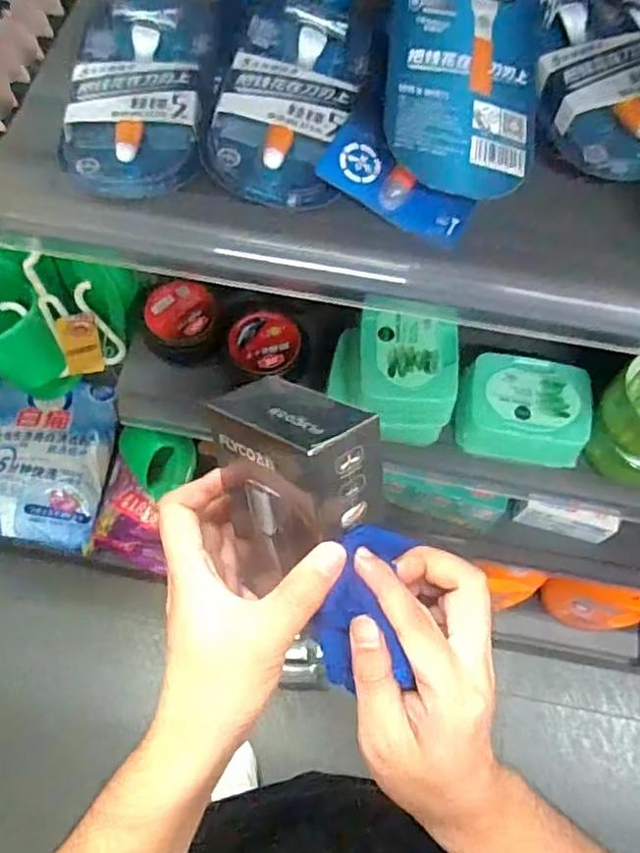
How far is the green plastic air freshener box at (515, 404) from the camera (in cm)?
61.5
